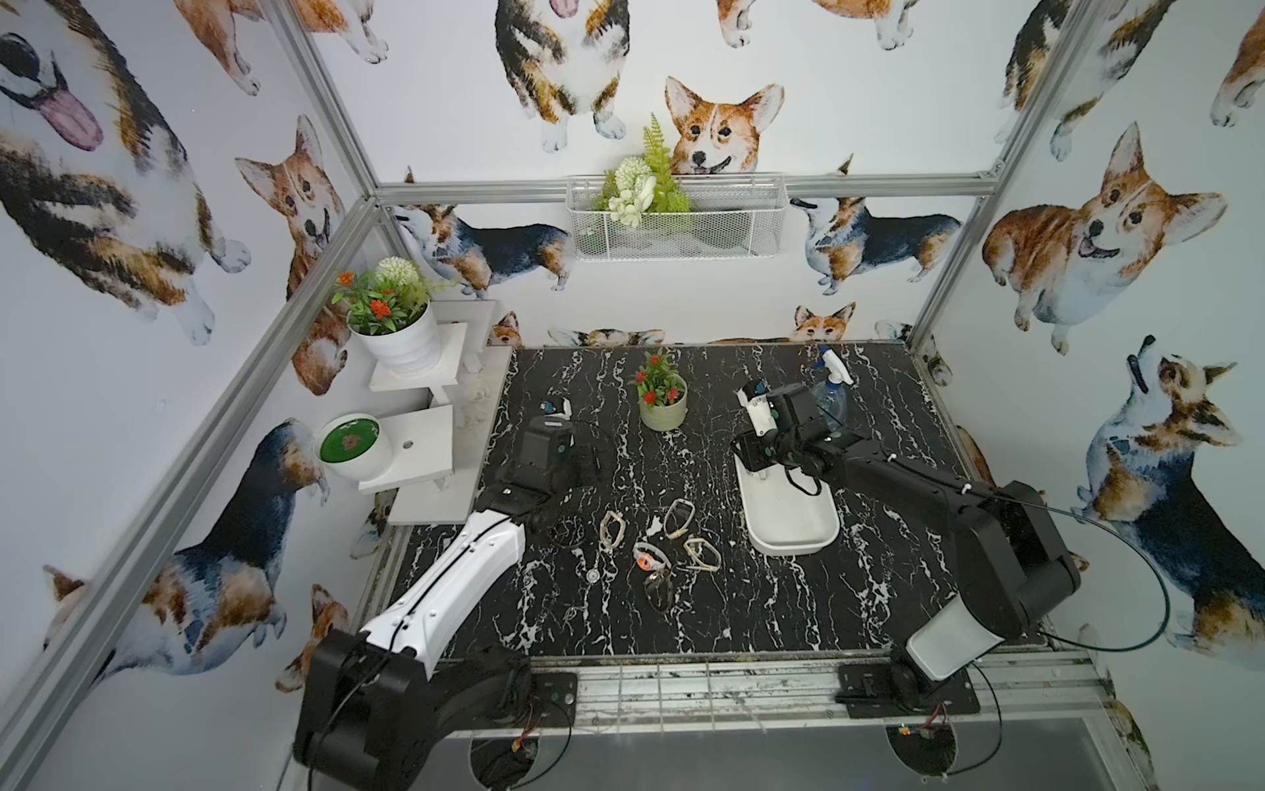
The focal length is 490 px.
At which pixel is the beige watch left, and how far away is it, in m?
(604, 538), 0.915 m
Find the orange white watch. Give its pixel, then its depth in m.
(648, 558), 0.868 m
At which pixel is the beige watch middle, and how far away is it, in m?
(678, 517), 0.948 m
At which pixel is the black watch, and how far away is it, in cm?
(659, 586), 86.7 cm
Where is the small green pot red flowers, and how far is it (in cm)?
(662, 390), 100.2 cm
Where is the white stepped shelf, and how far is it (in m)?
(464, 329), 0.959 m
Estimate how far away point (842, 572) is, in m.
0.880
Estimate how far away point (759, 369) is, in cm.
120.1
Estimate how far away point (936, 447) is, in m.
1.049
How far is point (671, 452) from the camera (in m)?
1.046
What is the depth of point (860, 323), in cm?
125.1
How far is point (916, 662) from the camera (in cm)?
65.2
